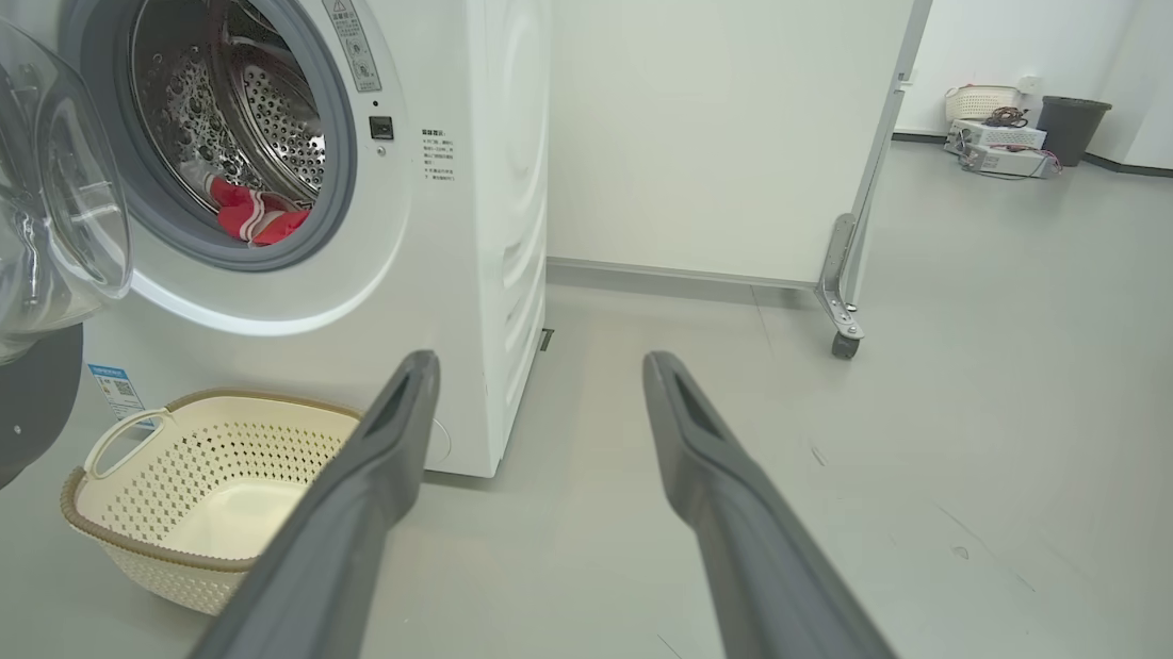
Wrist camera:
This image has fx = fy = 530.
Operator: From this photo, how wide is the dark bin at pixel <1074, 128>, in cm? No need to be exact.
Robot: 23 centimetres or so.
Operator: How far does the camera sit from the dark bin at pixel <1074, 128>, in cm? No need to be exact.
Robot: The dark bin at pixel <1074, 128> sits about 219 centimetres away.
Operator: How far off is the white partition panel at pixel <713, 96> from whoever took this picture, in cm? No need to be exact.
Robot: Looks like 95 centimetres.
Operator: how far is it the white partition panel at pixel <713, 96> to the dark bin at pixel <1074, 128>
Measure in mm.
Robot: roughly 2462 millimetres
